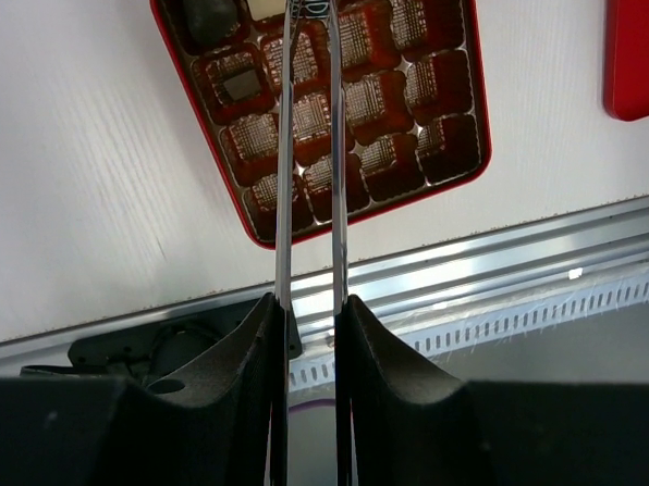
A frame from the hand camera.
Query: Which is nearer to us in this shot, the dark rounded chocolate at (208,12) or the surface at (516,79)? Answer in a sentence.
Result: The nearer one is the dark rounded chocolate at (208,12).
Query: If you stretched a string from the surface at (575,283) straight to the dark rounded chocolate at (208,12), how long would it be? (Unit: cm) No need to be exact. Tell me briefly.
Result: About 43 centimetres apart.
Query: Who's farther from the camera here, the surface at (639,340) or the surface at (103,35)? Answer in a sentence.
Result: The farther one is the surface at (639,340).
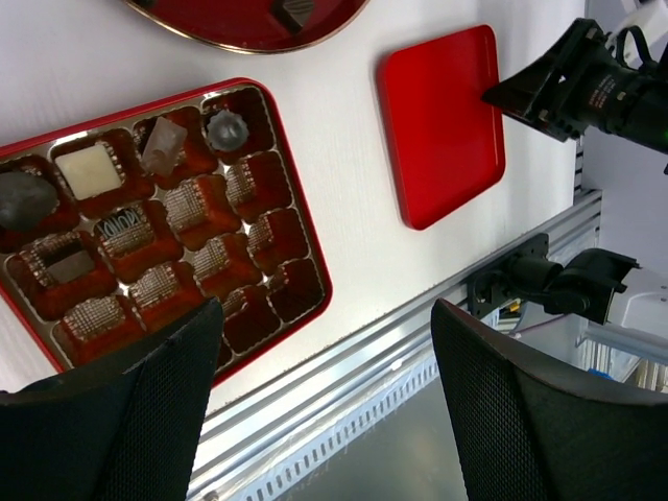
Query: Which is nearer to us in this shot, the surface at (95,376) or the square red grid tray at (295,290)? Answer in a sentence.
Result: The nearer one is the surface at (95,376).
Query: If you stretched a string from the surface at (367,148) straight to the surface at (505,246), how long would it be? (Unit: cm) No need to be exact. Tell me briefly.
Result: About 30 centimetres apart.
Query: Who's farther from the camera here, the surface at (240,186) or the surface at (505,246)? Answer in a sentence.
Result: The farther one is the surface at (505,246).
